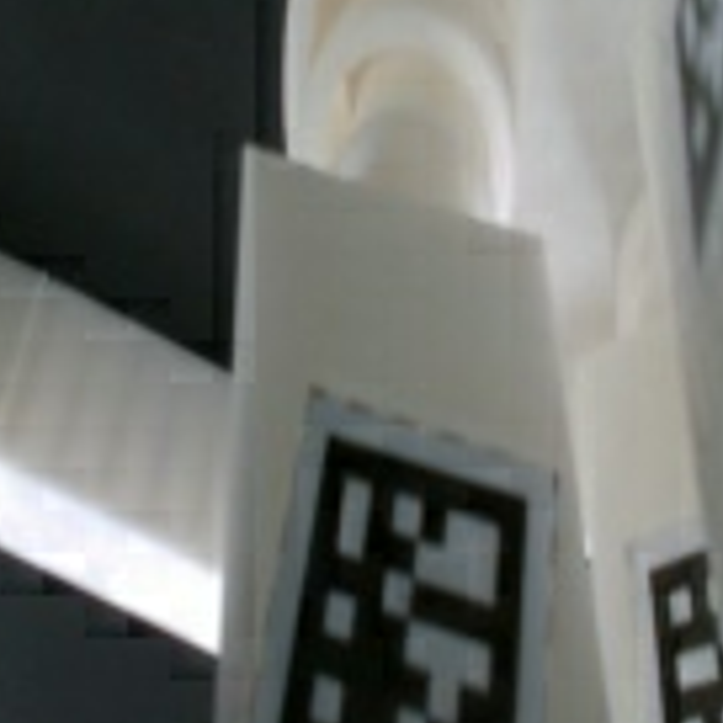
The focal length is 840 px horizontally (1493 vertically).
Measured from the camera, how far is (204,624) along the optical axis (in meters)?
0.190

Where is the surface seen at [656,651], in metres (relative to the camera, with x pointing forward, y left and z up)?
(0.118, -0.041, -0.023)

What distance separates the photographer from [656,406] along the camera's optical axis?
128mm

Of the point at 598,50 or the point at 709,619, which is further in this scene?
the point at 598,50

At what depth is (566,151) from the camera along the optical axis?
150 mm

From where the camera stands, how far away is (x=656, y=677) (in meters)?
0.118

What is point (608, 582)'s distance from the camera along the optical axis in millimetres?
126

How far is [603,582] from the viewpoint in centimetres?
12.7

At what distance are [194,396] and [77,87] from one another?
0.155ft

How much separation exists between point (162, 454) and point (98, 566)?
0.066ft

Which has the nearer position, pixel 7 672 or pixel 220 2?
pixel 220 2

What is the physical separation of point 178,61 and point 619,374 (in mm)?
90

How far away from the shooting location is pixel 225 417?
19.6 centimetres

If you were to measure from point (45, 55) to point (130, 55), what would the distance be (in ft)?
0.061

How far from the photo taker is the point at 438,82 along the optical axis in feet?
0.394

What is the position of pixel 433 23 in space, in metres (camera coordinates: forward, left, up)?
(0.122, -0.010, 0.028)

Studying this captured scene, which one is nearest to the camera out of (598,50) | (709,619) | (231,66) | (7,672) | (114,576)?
(709,619)
